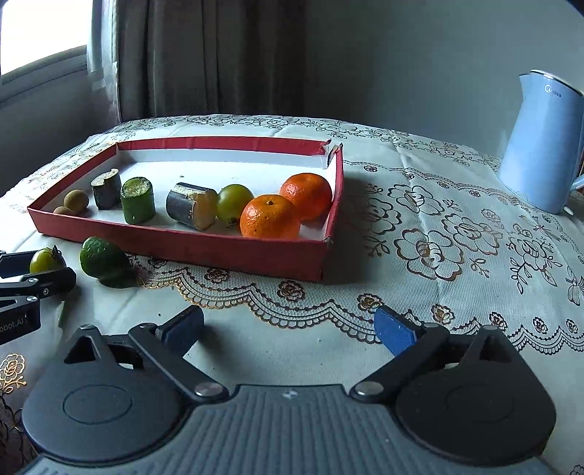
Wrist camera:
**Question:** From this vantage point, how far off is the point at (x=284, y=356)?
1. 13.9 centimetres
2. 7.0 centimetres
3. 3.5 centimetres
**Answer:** 1. 13.9 centimetres

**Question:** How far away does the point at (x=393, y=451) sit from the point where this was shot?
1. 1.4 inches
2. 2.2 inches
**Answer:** 1. 1.4 inches

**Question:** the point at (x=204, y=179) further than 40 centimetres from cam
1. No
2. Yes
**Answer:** 1. No

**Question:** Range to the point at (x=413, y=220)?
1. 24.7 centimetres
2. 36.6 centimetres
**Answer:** 1. 24.7 centimetres

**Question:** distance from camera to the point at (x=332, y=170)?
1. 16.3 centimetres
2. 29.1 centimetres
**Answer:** 2. 29.1 centimetres

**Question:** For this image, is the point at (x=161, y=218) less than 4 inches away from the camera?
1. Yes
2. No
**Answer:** 2. No

